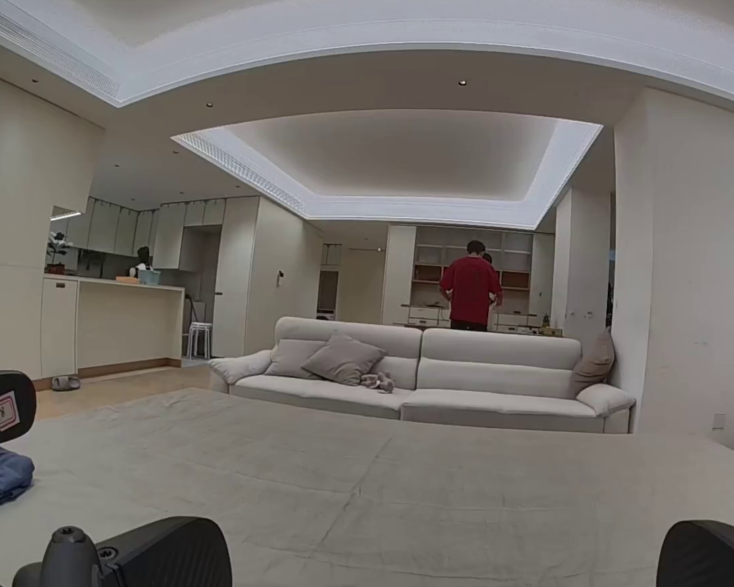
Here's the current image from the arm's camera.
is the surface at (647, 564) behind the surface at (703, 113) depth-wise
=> no
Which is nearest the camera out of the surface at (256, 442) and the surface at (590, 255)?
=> The surface at (256, 442).
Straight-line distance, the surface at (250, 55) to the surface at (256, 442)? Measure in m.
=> ~2.49 m
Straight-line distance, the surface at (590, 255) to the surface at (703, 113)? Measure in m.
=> I'd say 2.12 m.
